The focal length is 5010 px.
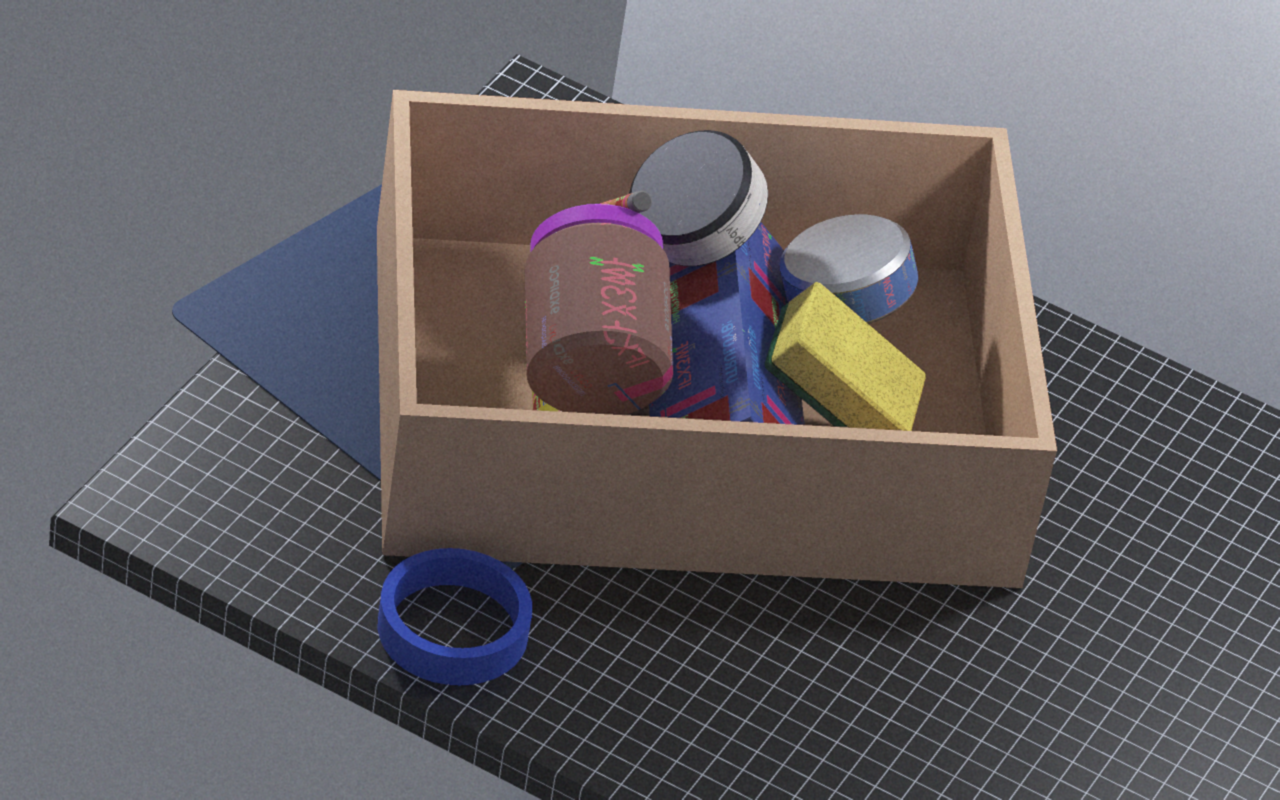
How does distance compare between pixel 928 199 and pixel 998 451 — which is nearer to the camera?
pixel 998 451

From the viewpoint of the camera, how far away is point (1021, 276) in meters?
3.155

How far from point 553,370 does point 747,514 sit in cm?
14.8

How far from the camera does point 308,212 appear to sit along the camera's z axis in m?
4.462

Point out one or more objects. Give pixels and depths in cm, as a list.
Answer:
- sponge (843, 365): 311.4 cm

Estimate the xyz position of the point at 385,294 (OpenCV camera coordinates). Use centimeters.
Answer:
(-16.1, -6.7, 317.6)

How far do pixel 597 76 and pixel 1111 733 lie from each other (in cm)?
171.1

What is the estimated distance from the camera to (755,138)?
3.241 meters

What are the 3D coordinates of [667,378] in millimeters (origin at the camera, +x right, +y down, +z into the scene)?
(17, -13, 3071)

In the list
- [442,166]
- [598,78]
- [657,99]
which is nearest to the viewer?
[442,166]

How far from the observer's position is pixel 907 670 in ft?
10.047

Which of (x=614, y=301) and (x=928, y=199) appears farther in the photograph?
(x=928, y=199)

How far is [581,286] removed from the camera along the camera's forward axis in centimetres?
305.5

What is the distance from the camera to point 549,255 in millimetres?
3081

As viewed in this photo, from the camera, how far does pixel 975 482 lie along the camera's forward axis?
305.8 cm

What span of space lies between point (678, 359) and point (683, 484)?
111 millimetres

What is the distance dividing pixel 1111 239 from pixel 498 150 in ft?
1.695

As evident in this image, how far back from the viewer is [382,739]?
4.015 meters
